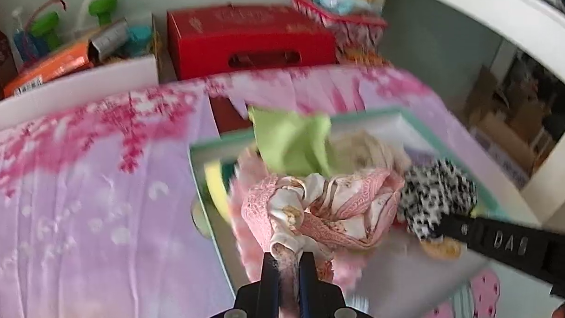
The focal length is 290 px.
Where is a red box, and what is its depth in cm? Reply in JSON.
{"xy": [211, 40], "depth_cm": 45.4}
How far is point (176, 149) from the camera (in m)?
0.306
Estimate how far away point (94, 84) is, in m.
0.357
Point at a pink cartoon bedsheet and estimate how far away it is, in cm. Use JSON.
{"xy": [59, 242], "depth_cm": 20.5}
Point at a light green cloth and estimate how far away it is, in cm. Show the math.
Position in the image: (294, 145)
Edges: (255, 139), (331, 147)
Size in pixels = sqrt((331 - 255)^2 + (147 - 139)^2) = 76 px
True size ≈ 5.8 cm
Distance from the camera = focal length * true size / size in pixels = 290 * 5.8 / 76 = 22.1 cm
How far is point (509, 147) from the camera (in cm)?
57.3
